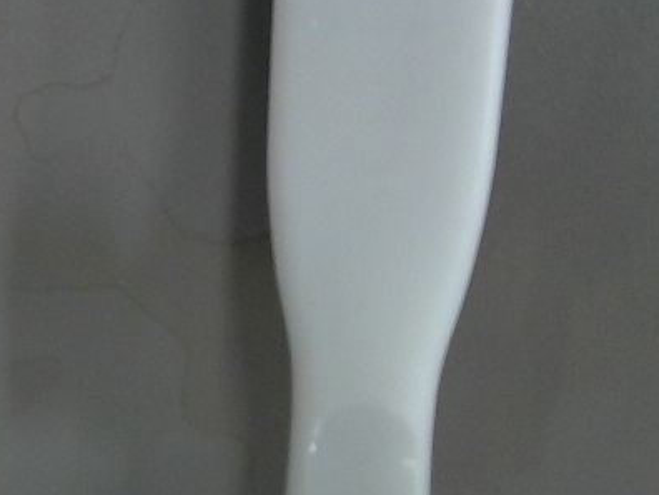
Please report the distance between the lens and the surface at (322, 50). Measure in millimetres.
144 millimetres

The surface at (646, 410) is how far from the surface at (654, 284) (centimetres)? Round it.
3 centimetres

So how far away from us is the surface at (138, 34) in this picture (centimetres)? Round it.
17 centimetres

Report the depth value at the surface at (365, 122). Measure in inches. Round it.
6 inches

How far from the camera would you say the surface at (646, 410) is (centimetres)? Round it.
19 centimetres

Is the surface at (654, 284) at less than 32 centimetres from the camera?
yes

